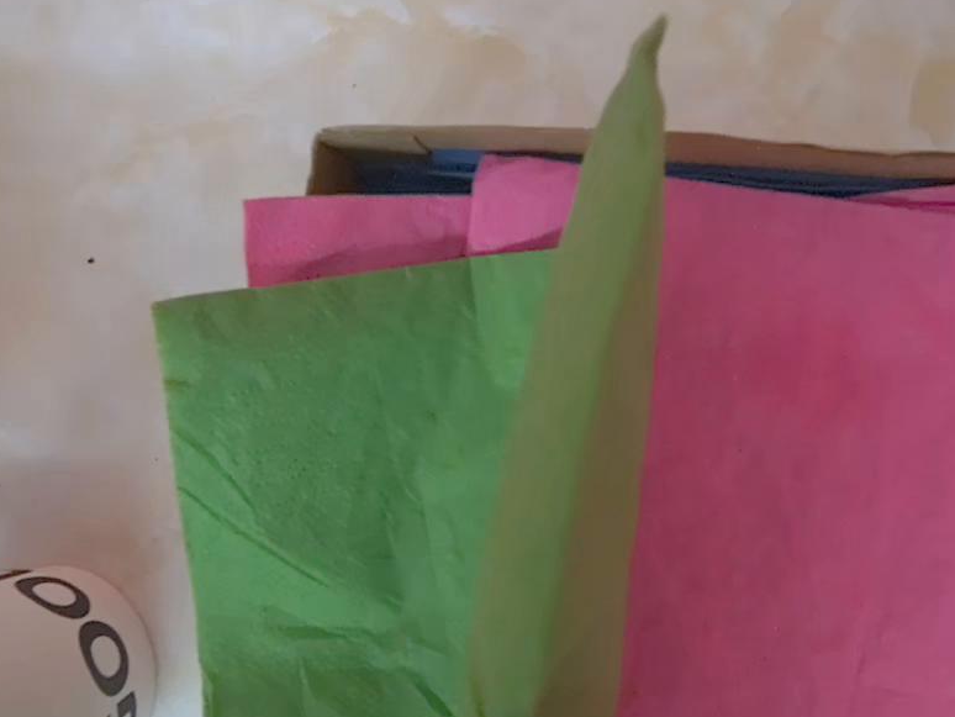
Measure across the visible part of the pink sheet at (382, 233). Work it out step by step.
True size ≈ 4.6 cm
Edge pixels: (246, 244), (466, 227)
Size in the image = √((466 − 246)² + (244 − 227)²) = 221 px
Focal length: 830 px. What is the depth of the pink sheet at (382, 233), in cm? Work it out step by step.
Depth = focal length × true size ÷ size in the image = 830 × 4.6 ÷ 221 = 17.3 cm
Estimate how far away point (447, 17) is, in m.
0.222
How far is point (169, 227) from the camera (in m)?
0.238
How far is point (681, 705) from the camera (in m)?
0.183
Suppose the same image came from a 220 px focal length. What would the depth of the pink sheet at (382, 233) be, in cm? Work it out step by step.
Depth = focal length × true size ÷ size in the image = 220 × 4.6 ÷ 221 = 4.6 cm
